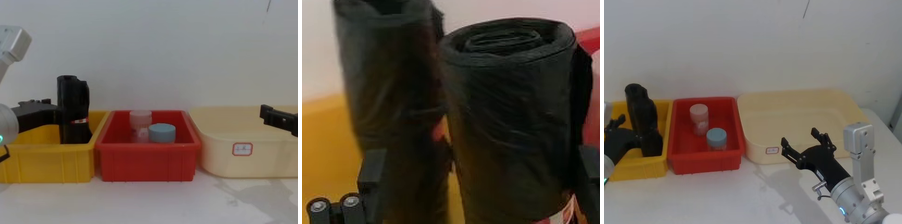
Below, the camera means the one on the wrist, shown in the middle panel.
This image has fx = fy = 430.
Question: Depth-wise, which is further back, the garbage bag @ x=509, y=135 or the spot at pixel x=403, y=195?
1) the spot at pixel x=403, y=195
2) the garbage bag @ x=509, y=135
Answer: 1) the spot at pixel x=403, y=195

Question: the spot at pixel x=383, y=47 vs the spot at pixel x=303, y=129, which is further away
1) the spot at pixel x=303, y=129
2) the spot at pixel x=383, y=47
Answer: 1) the spot at pixel x=303, y=129

Question: How far away from the viewer does the spot at pixel x=529, y=210 sit?
1) 15.6 centimetres
2) 26.3 centimetres
Answer: 1) 15.6 centimetres

